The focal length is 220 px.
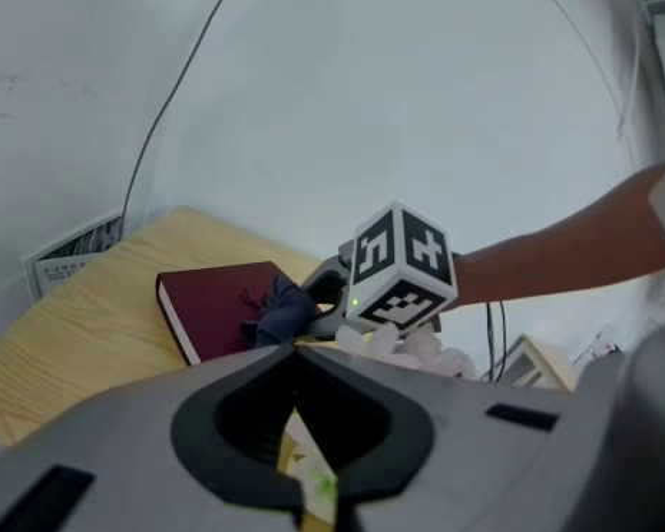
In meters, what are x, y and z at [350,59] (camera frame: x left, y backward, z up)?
(-0.071, -0.419, 0.525)

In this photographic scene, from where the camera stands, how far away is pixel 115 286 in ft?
0.723

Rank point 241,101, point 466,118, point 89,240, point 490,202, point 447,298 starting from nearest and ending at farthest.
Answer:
point 447,298, point 89,240, point 241,101, point 466,118, point 490,202

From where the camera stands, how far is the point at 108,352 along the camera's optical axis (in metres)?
0.160

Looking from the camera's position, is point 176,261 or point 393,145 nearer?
point 176,261

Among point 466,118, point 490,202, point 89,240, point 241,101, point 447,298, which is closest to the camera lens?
point 447,298

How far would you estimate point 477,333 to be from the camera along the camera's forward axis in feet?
3.134

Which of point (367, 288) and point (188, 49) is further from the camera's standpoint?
point (188, 49)

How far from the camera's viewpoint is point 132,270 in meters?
0.259

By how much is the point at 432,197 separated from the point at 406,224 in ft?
1.865

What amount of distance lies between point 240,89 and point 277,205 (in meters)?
0.337

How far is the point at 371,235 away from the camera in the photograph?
0.187 meters

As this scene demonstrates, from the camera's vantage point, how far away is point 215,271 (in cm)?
31.8

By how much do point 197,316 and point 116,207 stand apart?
0.462m

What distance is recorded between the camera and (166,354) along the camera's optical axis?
208 mm

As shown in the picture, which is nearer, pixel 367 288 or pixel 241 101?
pixel 367 288

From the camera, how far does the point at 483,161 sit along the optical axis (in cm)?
59.8

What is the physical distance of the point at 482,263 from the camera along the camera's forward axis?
0.593ft

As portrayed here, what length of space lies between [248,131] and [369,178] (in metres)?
0.358

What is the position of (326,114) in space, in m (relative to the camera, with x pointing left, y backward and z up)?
(0.004, -0.484, 0.393)

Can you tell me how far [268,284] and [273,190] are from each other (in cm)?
32.2

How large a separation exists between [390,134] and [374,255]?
519mm

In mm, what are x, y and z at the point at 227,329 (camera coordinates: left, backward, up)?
(126, -243, -81)
